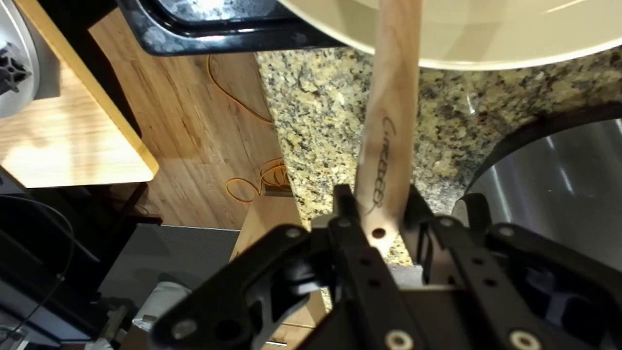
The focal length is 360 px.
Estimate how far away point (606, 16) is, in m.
0.165
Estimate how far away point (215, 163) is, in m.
1.840
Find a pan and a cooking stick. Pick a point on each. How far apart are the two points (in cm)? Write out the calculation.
Pan: pixel (534, 39), depth: about 17.6 cm
Cooking stick: pixel (390, 121), depth: about 14.0 cm
Difference in the image plane: about 9.1 cm
Depth difference = 17.6 - 14.0 = 3.6 cm
Straight-line distance = sqrt(difference in the image plane^2 + depth difference^2) = sqrt(9.1^2 + 3.6^2) = 9.8 cm
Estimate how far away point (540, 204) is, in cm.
26.6
